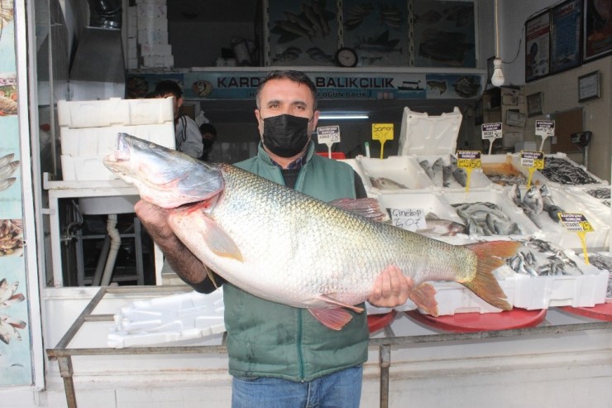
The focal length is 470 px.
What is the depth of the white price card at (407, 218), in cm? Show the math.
Edges: (390, 219), (425, 220)
True size ≈ 25.4 cm
Apparent size = √((425 − 390)² + (220 − 219)²) = 35 px
Depth = focal length × true size ÷ apparent size = 470 × 25.4 ÷ 35 = 341.1 cm
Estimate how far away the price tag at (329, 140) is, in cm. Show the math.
Edges: (329, 125), (329, 158)
True size ≈ 25.0 cm
Apparent size = 158 − 125 = 33 px
Depth = focal length × true size ÷ apparent size = 470 × 25.0 ÷ 33 = 356.1 cm
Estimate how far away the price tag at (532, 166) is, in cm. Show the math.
Edges: (526, 151), (528, 188)
True size ≈ 28.9 cm
Apparent size = √((528 − 526)² + (188 − 151)²) = 37 px
Depth = focal length × true size ÷ apparent size = 470 × 28.9 ÷ 37 = 367.1 cm
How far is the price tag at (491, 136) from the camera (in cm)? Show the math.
Edges: (491, 122), (491, 154)
True size ≈ 26.0 cm
Apparent size = 154 − 122 = 32 px
Depth = focal length × true size ÷ apparent size = 470 × 26.0 ÷ 32 = 381.9 cm
